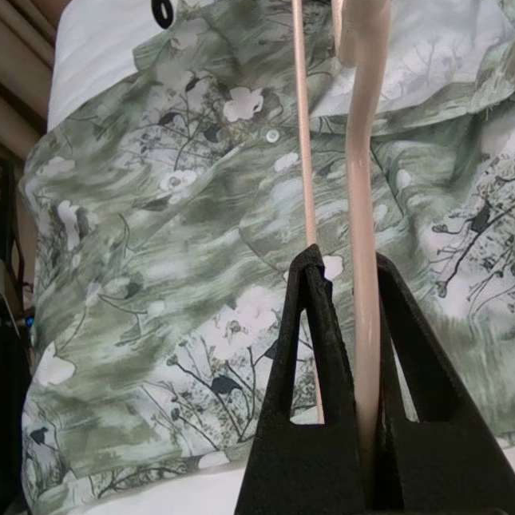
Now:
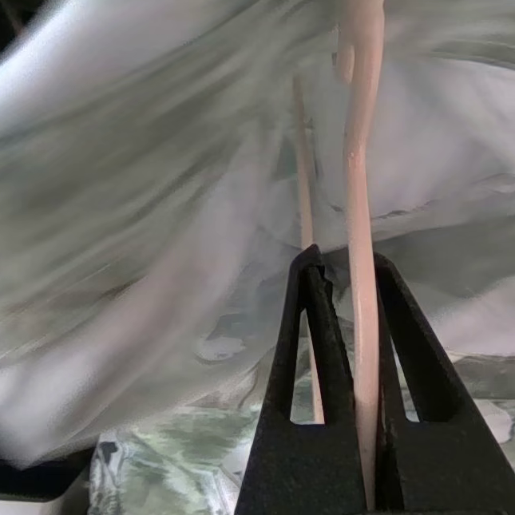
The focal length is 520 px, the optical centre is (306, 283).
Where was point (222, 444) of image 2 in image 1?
[141, 370]
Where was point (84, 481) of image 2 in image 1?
[17, 512]
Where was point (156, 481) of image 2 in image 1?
[92, 427]
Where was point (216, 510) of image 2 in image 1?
[151, 416]
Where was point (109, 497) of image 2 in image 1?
[52, 469]
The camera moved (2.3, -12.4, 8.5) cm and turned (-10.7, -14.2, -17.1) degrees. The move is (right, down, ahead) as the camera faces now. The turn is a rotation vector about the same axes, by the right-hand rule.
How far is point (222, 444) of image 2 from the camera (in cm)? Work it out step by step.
Match in image 1: (141, 370)
Lens distortion: small
Corrected for the turn = (141, 370) rotated by (10.7, 14.2, 17.1) degrees = (271, 240)
Shift in y = 240 - 444 = -204 px
Pixels from centre = 240 - 283 = -43 px
Depth = (focal length * move down - pixels from centre * move ahead) / shift = (520 * (-12.4) - (-43) * 8.5) / (-204) = (-6448 - (-365.5)) / (-204) = -6082.5 / (-204) = 29.8 cm
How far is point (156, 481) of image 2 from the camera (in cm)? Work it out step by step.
Match in image 1: (92, 427)
Lens distortion: small
Corrected for the turn = (92, 427) rotated by (10.7, 14.2, 17.1) degrees = (218, 277)
Shift in y = 277 - 481 = -204 px
Pixels from centre = 277 - 283 = -6 px
Depth = (focal length * move down - pixels from centre * move ahead) / shift = (520 * (-12.4) - (-6) * 8.5) / (-204) = (-6448 - (-51)) / (-204) = -6397 / (-204) = 31.4 cm
